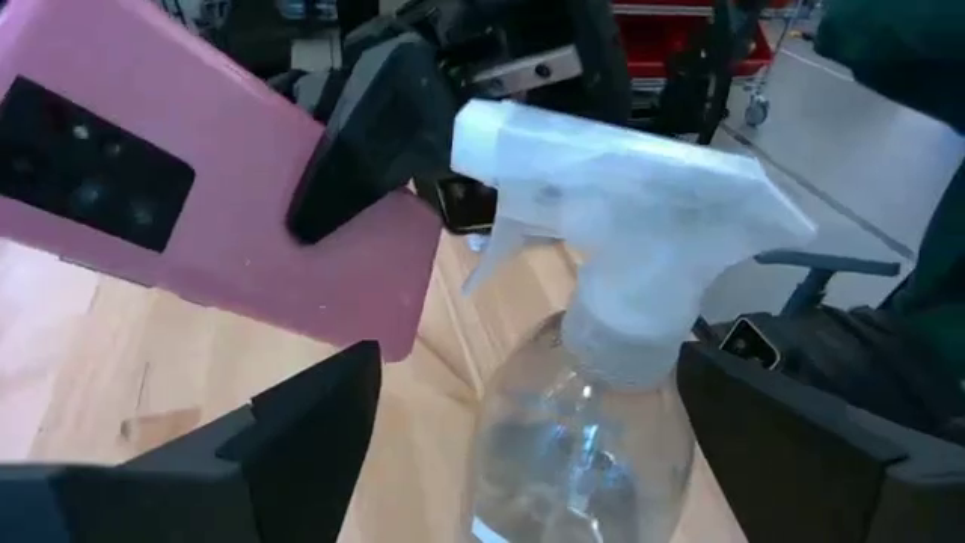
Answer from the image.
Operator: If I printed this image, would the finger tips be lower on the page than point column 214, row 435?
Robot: No.
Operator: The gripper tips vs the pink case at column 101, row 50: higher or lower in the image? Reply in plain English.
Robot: In the image, the gripper tips appear lower than the pink case at column 101, row 50.
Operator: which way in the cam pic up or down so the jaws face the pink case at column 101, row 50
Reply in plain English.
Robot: The answer is up.
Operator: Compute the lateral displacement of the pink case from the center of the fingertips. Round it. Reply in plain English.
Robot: That's 11 cm left.
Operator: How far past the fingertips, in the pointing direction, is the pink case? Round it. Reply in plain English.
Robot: About 4 cm.
